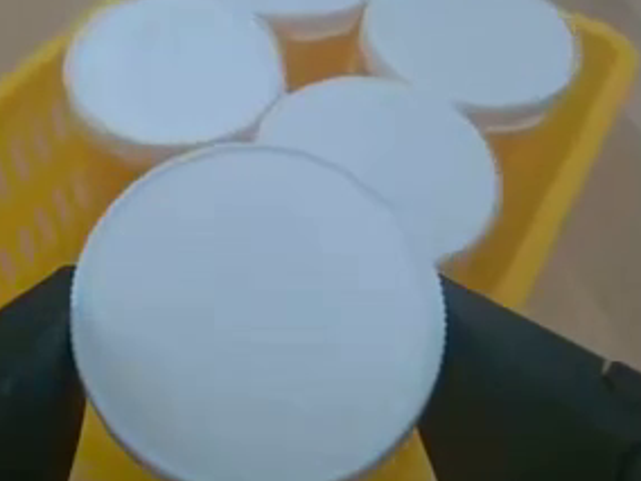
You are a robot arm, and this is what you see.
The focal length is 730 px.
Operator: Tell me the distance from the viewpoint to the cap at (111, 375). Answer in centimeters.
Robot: From the viewpoint of this photo, the cap at (111, 375) is 9 cm away.
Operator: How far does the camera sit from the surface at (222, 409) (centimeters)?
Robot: From the lens, the surface at (222, 409) is about 9 cm away.
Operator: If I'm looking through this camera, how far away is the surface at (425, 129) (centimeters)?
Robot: The distance from the camera to the surface at (425, 129) is 15 cm.
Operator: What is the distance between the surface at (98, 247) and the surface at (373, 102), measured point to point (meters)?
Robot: The distance separating the surface at (98, 247) and the surface at (373, 102) is roughly 0.08 m.
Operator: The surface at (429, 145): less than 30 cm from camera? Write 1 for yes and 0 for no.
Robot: 1
